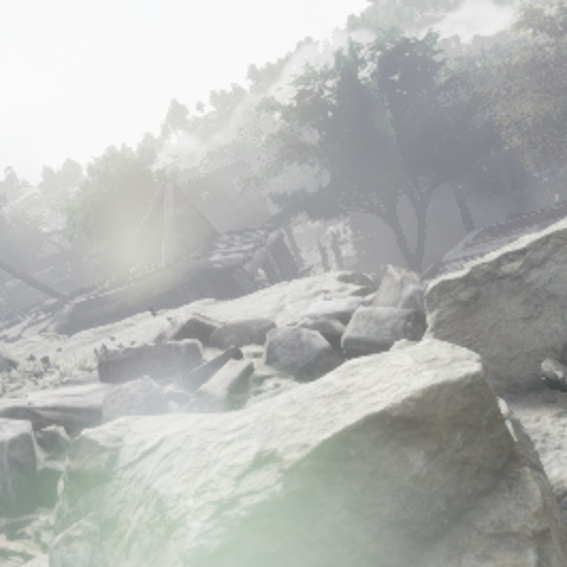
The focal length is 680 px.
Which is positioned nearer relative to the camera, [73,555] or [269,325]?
[73,555]

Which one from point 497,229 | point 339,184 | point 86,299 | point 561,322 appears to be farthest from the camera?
point 339,184

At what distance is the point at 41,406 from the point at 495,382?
2.69 meters

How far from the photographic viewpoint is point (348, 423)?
1846 mm

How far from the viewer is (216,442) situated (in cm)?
210

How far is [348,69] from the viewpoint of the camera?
3491 centimetres

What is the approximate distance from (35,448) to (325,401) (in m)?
2.04

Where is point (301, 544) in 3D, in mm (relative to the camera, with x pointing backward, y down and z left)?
(-1800, 690, -37)

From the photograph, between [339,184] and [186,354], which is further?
[339,184]

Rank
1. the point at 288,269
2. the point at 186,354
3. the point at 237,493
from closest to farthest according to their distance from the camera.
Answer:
the point at 237,493 → the point at 186,354 → the point at 288,269

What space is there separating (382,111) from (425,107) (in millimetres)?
5557

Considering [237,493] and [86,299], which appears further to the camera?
[86,299]

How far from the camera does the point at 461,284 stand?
3.55 meters

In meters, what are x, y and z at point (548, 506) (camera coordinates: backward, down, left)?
(-1.94, 0.59, -0.67)

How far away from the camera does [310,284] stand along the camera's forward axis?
7.72 m

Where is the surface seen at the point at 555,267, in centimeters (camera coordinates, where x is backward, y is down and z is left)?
(-336, -6, -117)

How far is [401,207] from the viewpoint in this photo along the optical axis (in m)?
46.2

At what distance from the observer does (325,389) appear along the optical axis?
2.12m

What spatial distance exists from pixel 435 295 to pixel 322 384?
1.61m

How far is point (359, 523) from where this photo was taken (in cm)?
184

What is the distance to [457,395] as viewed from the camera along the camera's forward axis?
1.90 meters

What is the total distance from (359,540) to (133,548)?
76 centimetres

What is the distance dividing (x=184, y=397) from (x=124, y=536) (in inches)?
70.6
